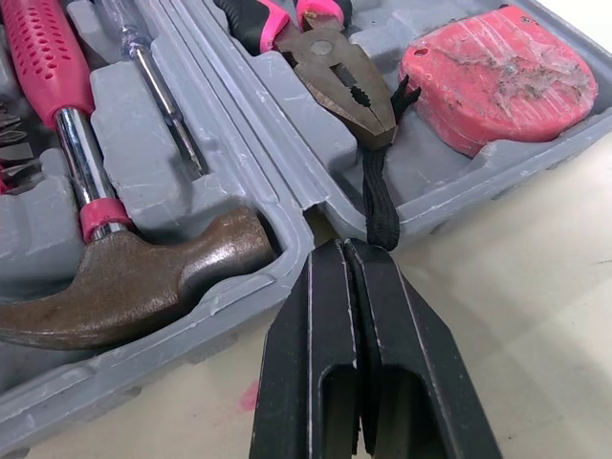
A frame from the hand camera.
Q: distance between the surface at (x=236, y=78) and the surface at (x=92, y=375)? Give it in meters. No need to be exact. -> Approx. 0.09 meters
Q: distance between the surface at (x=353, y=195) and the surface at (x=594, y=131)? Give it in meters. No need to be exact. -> Approx. 0.08 meters
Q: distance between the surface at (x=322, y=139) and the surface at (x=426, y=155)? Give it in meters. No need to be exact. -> Approx. 0.04 meters
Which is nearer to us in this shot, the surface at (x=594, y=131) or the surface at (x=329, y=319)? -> The surface at (x=329, y=319)
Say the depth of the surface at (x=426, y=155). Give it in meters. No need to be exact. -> Approx. 0.13 meters
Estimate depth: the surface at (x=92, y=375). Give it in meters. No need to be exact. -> Approx. 0.08 meters
